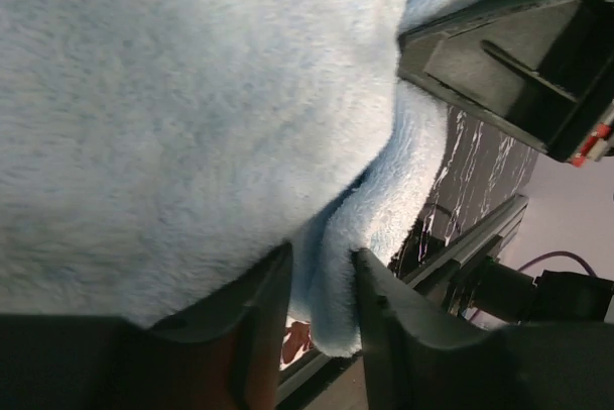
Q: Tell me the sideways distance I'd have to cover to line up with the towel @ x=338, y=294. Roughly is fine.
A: right 7 millimetres
